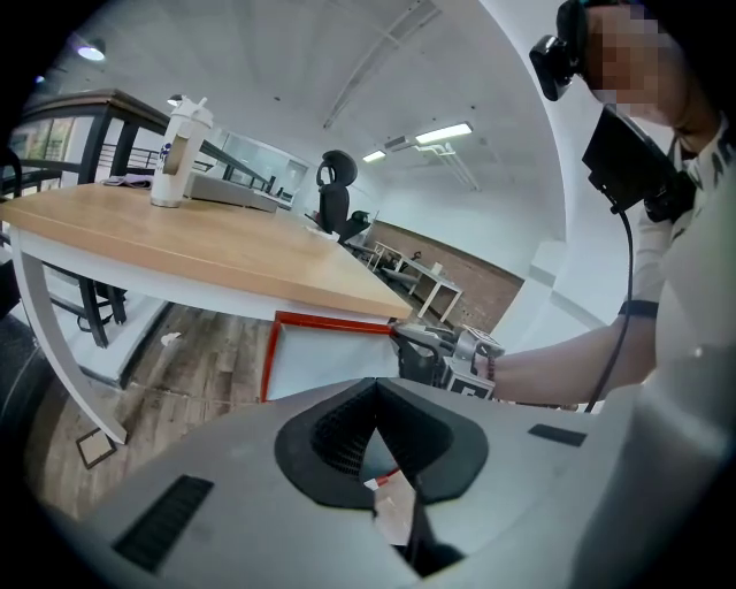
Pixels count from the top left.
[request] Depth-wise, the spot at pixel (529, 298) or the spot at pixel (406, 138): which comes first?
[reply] The spot at pixel (529, 298)
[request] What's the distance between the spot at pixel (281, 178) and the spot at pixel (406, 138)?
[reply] ~4.19 m
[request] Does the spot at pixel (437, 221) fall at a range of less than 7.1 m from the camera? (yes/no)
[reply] Yes
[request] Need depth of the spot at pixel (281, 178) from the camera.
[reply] ~4.67 m
